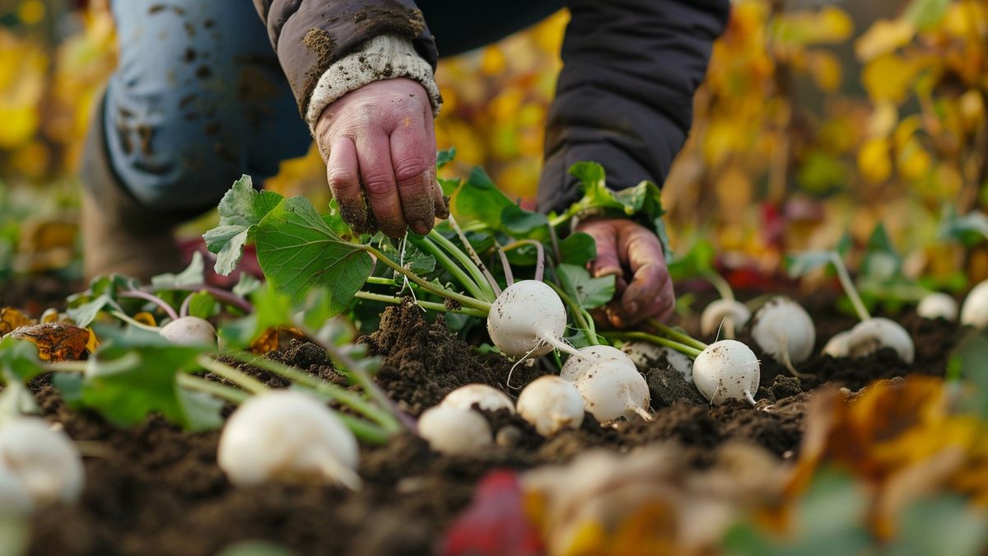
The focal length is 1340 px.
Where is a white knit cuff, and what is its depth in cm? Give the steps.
Position in the image: (370, 70)
Opposite edges: (312, 90), (424, 59)
Apparent size = √((424 − 312)² + (90 − 59)²) = 116 px
True size ≈ 7.8 cm
Depth = focal length × true size / apparent size = 1340 × 7.8 / 116 = 90.1 cm
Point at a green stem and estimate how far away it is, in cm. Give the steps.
Position in the image: (318, 387)
Opposite edges: (223, 351), (399, 427)
Apparent size = √((399 − 223)² + (427 − 351)²) = 192 px
True size ≈ 10.7 cm
Depth = focal length × true size / apparent size = 1340 × 10.7 / 192 = 74.7 cm
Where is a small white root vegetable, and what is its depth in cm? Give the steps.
Position in the image: (287, 442)
Opposite edges: (221, 436), (357, 450)
Apparent size = √((357 − 221)² + (450 − 436)²) = 137 px
True size ≈ 6.9 cm
Depth = focal length × true size / apparent size = 1340 × 6.9 / 137 = 67.5 cm
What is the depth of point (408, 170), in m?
0.878
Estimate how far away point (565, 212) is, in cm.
111.9
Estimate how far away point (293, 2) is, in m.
0.948
